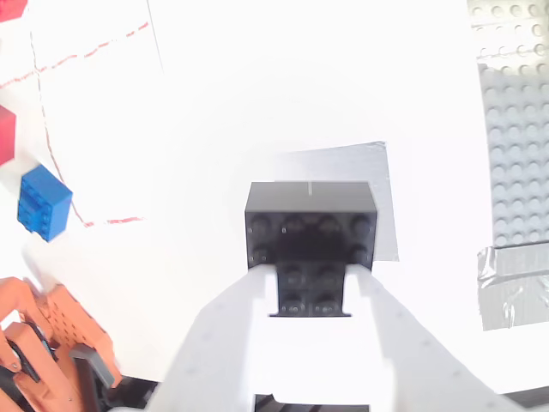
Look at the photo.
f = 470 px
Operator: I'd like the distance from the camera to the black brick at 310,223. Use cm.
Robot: ~11.4 cm
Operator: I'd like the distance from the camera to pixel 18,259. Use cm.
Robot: ~30.0 cm
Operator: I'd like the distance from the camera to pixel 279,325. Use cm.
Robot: ~24.2 cm
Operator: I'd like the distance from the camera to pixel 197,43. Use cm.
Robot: ~19.1 cm
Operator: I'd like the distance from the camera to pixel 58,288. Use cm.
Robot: ~28.3 cm
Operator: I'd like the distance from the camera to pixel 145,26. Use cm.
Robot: ~19.4 cm
